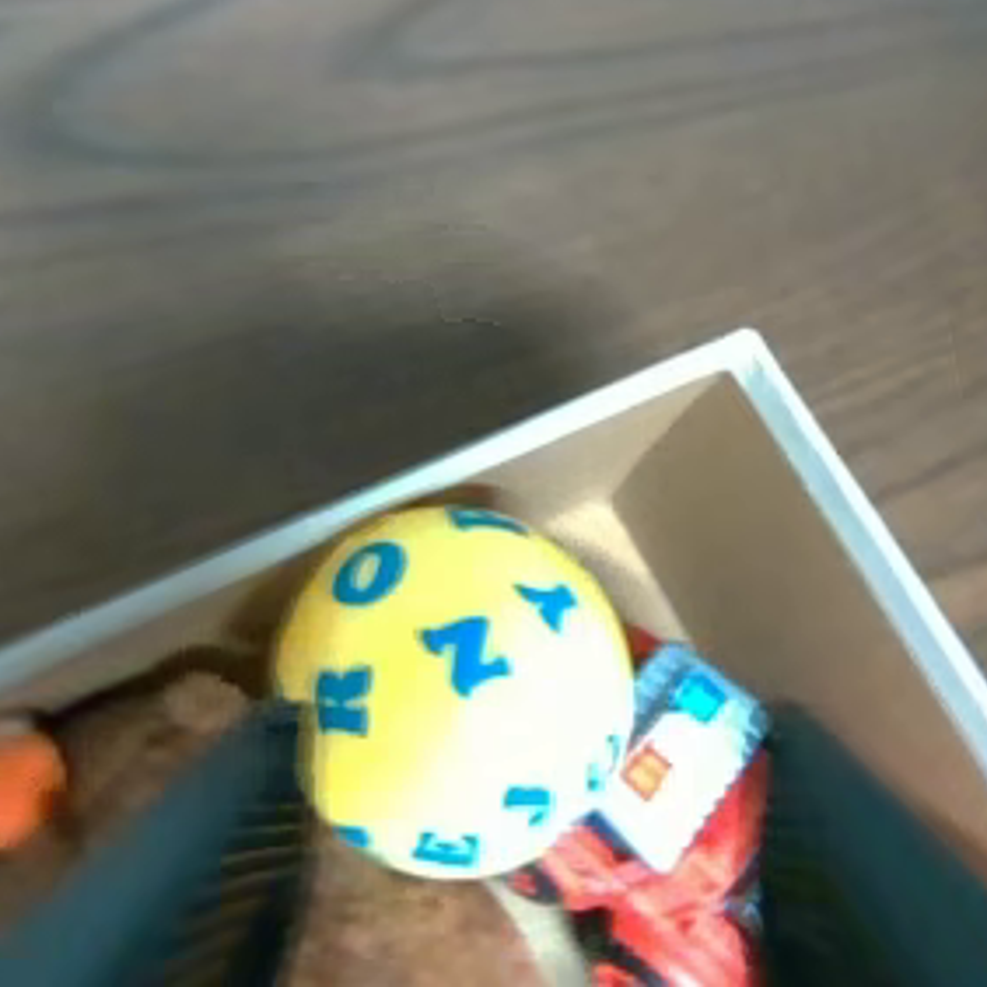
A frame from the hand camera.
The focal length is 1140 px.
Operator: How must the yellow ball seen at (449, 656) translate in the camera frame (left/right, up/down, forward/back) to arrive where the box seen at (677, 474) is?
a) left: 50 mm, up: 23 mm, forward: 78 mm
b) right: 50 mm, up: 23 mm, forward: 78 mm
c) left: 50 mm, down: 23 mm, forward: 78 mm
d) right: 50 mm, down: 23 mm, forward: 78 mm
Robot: b
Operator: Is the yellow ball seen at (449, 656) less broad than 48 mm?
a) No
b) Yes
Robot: a
